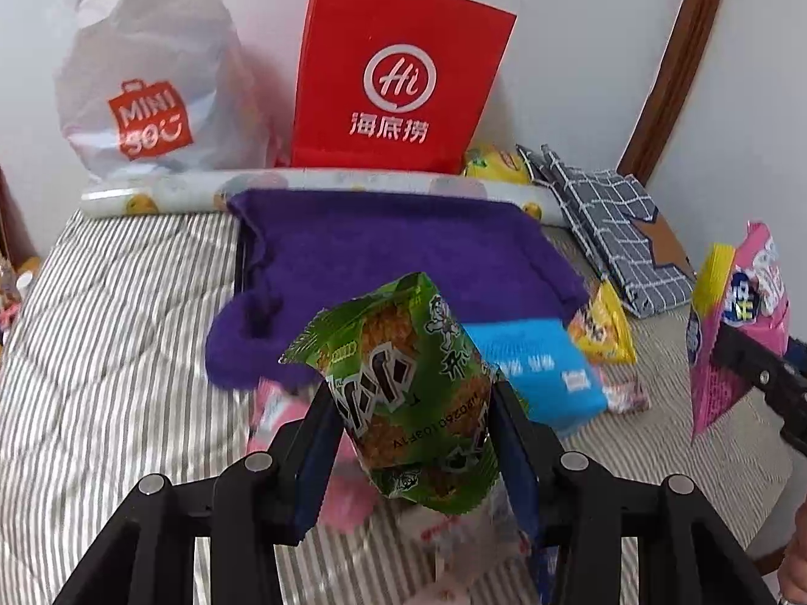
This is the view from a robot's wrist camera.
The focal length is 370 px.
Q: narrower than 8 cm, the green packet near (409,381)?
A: yes
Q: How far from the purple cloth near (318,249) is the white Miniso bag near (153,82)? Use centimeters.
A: 25.0 cm
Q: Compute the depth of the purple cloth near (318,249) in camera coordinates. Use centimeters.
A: 35.5 cm
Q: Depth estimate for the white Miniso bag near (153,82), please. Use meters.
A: 0.252 m
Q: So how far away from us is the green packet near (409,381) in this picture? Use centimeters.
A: 8.9 cm
